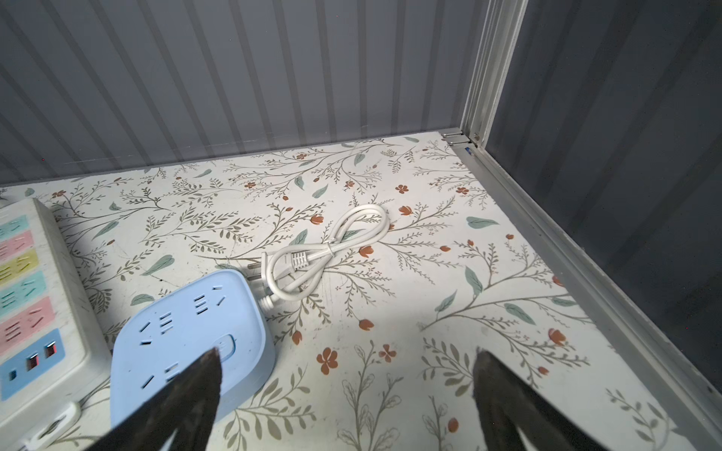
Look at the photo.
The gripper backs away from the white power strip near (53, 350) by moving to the right.
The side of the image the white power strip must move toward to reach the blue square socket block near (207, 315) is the right.
